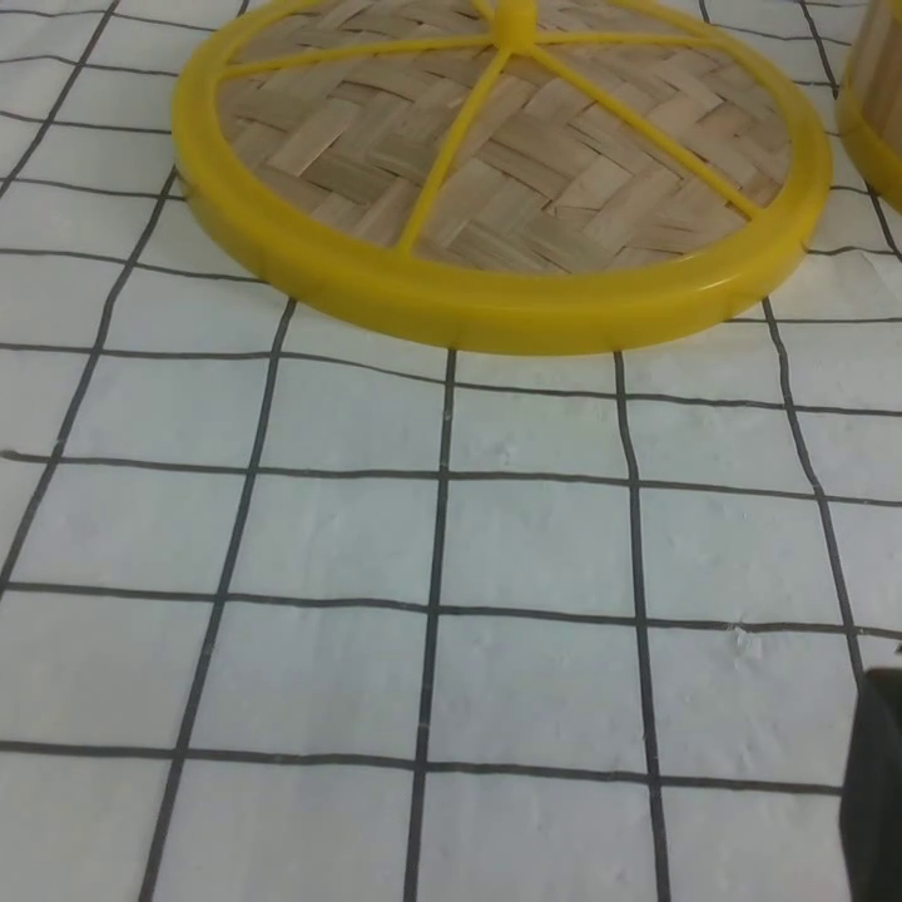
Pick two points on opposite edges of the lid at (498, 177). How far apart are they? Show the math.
Actual span ~ 20.5 cm
Edges: (183, 177), (831, 177)
Span in pixels = 831 - 183 = 648 px
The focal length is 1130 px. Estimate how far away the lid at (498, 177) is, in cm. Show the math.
Distance from the camera = focal length * actual span / span in pixels = 1130 * 20.5 / 648 = 35.7 cm
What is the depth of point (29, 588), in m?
0.246
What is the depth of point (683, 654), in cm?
24.8
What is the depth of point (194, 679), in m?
0.233
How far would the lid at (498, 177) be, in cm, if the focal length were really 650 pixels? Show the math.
Distance from the camera = focal length * actual span / span in pixels = 650 * 20.5 / 648 = 20.6 cm
